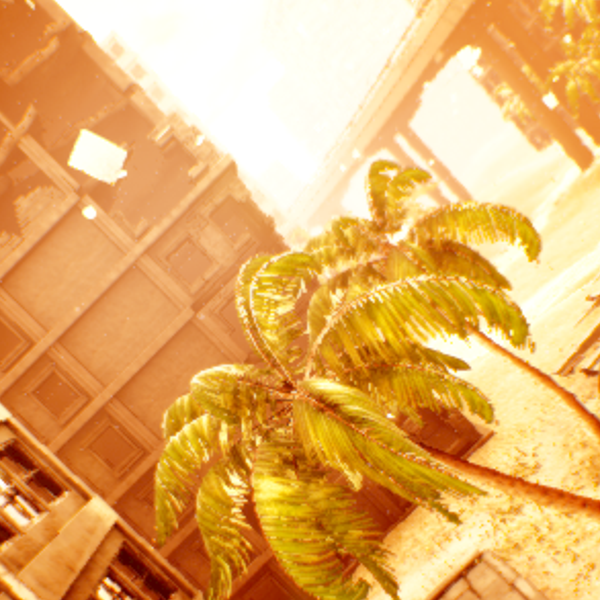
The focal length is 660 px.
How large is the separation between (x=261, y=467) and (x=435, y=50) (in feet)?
198

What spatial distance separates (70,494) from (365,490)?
16446 millimetres

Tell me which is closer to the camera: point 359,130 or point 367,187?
point 367,187

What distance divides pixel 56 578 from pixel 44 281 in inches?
744

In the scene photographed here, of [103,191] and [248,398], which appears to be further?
[103,191]

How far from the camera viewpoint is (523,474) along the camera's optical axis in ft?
72.5

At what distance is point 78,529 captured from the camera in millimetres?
11211

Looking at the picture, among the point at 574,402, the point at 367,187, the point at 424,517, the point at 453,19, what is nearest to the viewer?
the point at 574,402

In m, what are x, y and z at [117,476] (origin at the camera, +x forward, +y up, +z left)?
(25.93, -7.34, 7.51)

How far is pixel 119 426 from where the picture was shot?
26202 millimetres

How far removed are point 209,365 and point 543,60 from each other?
2104 inches

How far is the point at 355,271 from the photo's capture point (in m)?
21.3

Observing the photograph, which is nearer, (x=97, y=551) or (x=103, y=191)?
(x=97, y=551)

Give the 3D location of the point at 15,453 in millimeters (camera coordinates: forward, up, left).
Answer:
(12888, -3180, 5808)

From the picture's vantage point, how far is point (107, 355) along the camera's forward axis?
86.4ft

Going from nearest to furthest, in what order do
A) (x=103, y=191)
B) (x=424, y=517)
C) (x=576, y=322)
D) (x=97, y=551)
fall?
(x=97, y=551) < (x=424, y=517) < (x=103, y=191) < (x=576, y=322)

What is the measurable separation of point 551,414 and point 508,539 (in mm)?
7702

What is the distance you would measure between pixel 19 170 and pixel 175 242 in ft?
46.1

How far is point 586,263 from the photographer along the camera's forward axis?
4529 centimetres

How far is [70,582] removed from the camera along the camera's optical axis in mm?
9455

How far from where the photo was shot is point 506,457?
2448 centimetres

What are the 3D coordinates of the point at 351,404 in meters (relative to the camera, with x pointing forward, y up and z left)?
(9.63, -1.61, -0.76)

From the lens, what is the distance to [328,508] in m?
11.5
